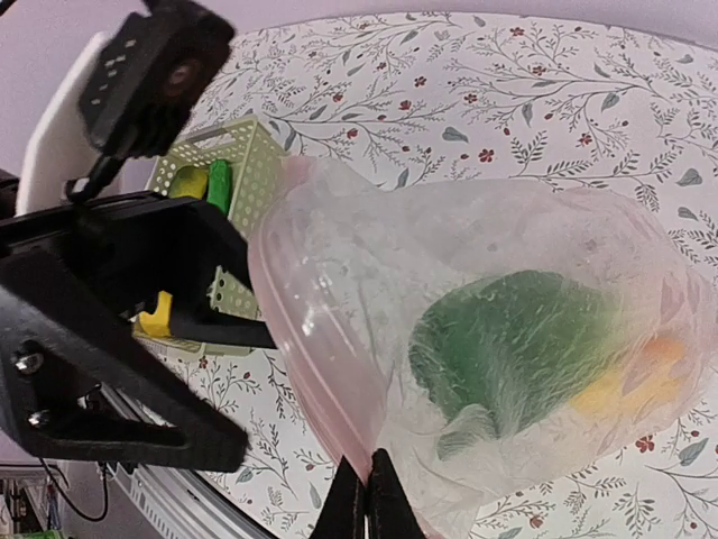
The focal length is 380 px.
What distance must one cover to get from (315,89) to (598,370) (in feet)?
1.616

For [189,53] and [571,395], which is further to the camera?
[571,395]

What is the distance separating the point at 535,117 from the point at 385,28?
27.7cm

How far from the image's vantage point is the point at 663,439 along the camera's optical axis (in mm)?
229

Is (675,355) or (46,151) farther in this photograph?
(675,355)

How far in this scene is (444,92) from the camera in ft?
1.355

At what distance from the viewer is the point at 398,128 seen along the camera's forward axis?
0.427 m

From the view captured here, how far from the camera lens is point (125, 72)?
0.082 metres

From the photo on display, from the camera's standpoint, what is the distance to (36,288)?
0.227 feet

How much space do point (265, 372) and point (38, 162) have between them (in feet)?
1.184

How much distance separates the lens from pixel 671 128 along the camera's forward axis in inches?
11.20

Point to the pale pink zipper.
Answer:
(293,371)

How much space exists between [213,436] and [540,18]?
539 millimetres

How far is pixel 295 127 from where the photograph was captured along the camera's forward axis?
0.504 metres

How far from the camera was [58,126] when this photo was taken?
0.091 m

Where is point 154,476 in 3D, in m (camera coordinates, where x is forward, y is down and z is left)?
(0.459, 0.314, 0.311)

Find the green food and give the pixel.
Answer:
(516, 344)

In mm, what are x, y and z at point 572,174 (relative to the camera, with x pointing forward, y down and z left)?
(325, -90, -205)

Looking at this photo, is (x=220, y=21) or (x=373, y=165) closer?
(x=220, y=21)
